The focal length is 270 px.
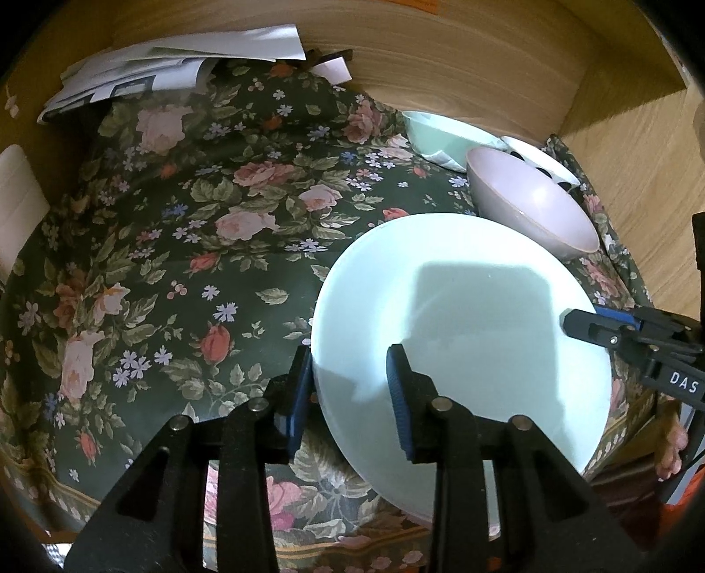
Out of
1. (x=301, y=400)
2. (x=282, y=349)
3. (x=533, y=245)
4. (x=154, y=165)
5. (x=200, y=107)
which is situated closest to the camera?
(x=301, y=400)

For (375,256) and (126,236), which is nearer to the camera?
(375,256)

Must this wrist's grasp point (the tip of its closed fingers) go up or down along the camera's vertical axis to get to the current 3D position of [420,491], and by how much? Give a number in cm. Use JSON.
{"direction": "down", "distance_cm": 4.7}

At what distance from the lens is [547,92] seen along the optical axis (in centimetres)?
29.3

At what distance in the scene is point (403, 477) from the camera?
0.09m

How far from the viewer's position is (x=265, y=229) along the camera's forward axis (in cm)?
19.7

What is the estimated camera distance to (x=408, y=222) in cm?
16.3

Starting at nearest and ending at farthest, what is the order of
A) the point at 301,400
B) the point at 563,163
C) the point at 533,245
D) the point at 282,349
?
1. the point at 301,400
2. the point at 282,349
3. the point at 533,245
4. the point at 563,163

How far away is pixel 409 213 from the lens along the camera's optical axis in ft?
0.75

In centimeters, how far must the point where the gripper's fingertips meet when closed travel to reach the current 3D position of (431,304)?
5.5

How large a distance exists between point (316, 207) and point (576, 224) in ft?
0.90

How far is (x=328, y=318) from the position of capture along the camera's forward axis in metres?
0.12

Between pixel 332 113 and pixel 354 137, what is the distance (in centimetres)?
5.7

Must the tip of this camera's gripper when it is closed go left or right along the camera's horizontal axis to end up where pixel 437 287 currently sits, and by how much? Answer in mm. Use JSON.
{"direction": "right", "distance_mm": 51}

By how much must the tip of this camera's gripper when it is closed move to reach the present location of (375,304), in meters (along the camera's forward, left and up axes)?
(0.009, -0.012, 0.024)

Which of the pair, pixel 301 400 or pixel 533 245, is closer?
pixel 301 400

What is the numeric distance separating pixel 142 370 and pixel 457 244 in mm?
214

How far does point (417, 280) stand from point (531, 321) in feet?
0.28

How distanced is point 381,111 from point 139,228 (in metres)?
0.31

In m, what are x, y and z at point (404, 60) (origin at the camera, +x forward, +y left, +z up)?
(0.280, -0.074, 0.318)

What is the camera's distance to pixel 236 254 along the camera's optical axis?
177mm

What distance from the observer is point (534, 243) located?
0.535 ft

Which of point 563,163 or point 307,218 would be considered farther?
point 563,163

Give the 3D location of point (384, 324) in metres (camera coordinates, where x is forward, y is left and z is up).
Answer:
(0.138, -0.017, -0.021)

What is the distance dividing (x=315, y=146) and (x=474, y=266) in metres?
0.22

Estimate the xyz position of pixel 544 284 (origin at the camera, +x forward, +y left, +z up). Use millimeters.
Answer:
(157, -137, 0)

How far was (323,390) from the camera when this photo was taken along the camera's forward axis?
9.9cm
